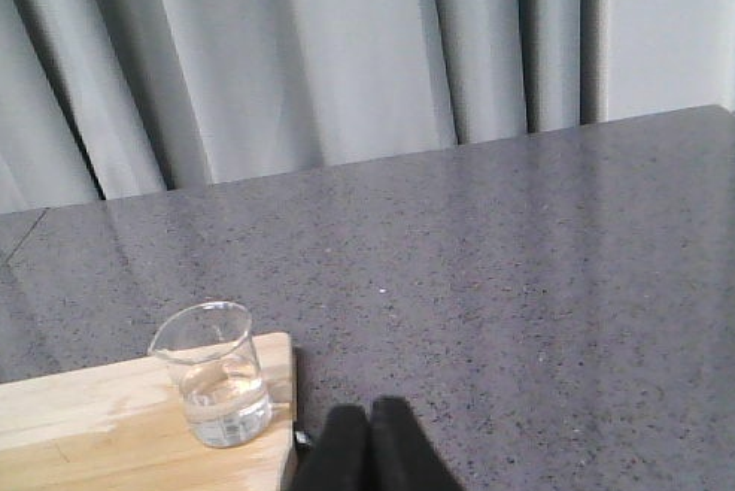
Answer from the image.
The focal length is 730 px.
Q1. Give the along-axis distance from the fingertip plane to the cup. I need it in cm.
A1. 23.6 cm

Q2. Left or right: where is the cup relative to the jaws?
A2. left

